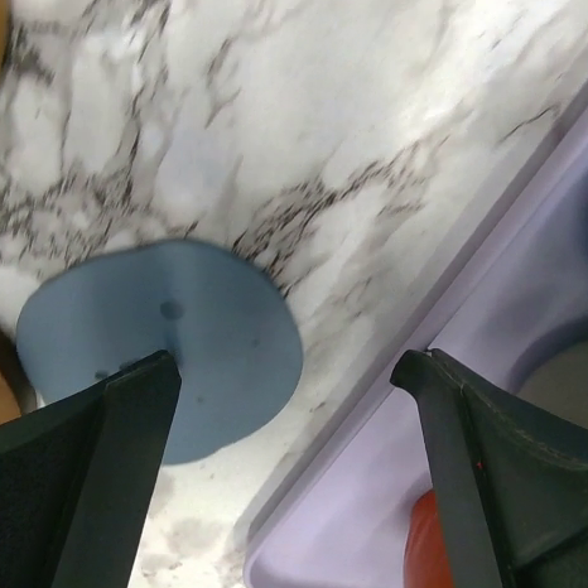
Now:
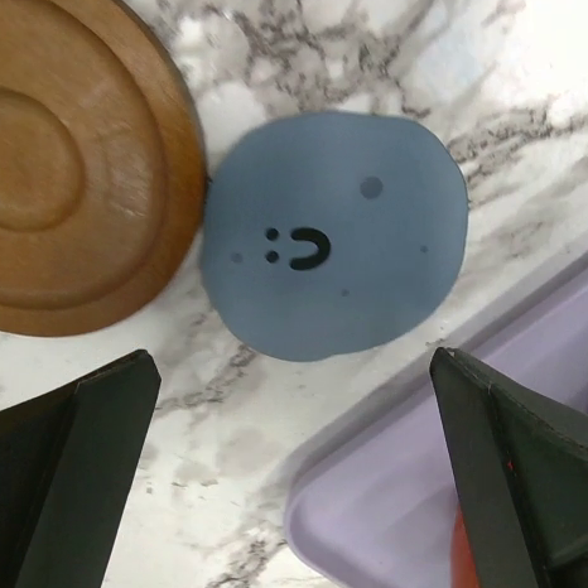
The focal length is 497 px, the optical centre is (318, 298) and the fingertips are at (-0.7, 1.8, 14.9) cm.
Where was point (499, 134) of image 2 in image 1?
[281, 217]
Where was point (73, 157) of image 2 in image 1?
out of view
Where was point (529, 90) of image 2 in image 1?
[290, 166]
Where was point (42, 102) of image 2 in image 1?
out of view
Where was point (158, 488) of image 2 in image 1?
[133, 582]
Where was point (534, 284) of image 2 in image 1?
[391, 331]
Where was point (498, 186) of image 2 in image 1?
[306, 262]
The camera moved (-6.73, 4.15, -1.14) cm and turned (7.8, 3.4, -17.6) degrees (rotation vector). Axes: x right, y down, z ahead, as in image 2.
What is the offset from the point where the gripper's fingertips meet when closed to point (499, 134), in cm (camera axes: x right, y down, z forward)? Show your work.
In image 1: (281, 217)
Lens distortion: small
With the camera's turn undone = (281, 217) rotated by (-7.8, -3.4, 17.6) degrees = (268, 272)
Disparity in x = 268 − 499 = -231 px
Pixels from centre = 268 − 318 = -50 px
Depth = (focal length × move right − pixels from centre × move ahead) / disparity = (497 × (-6.73) − (-50) × (-1.14)) / (-231) = (-3344.81 − 57) / (-231) = -3401.81 / (-231) = 14.7 cm
Right of the camera = (x − centre x) × depth / focal length = (499 − 318) × 14.7 / 497 = 5.4 cm
Down from the camera = (y − centre y) × depth / focal length = (134 − 298) × 14.7 / 497 = -4.9 cm
Offset = (right, down, depth) − fingertips = (5.4, -4.9, 14.7) − (-0.7, 1.8, 14.9) = (6.1, -6.7, -0.2) cm
Between the fingers? no
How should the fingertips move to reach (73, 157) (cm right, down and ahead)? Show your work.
In image 1: out of view, so can't triangulate
Depth by eye ≈ 13.9 cm
Right of the camera = (x − centre x) × depth / focal length = (73 − 318) × 13.9 / 497 = -6.9 cm
Down from the camera = (y − centre y) × depth / focal length = (157 − 298) × 13.9 / 497 = -3.9 cm
Offset = (right, down, depth) − fingertips = (-6.9, -3.9, 13.9) − (-0.7, 1.8, 14.9) = (-6.2, -5.7, -1.0) cm
Between the fingers? no
